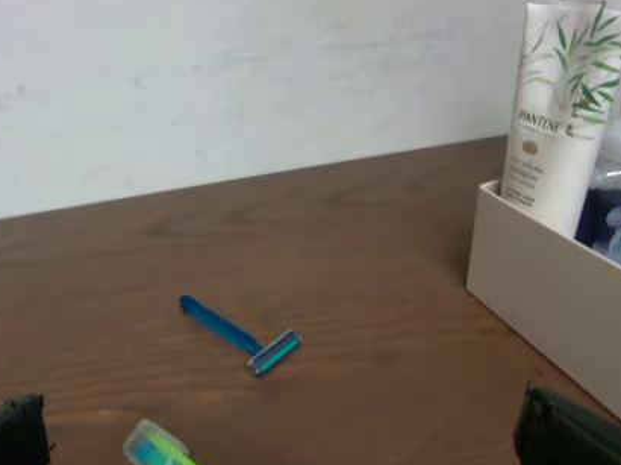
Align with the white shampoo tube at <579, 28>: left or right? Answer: right
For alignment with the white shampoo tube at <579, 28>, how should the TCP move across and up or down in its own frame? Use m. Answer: right: 0.166, up: 0.060
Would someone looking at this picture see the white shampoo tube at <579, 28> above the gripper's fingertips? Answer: Yes.
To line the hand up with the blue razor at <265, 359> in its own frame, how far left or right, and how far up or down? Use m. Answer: left: 0.004, down: 0.147
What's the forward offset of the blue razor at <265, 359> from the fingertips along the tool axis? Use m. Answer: 0.194
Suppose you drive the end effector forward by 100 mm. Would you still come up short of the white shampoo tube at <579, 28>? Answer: Yes.
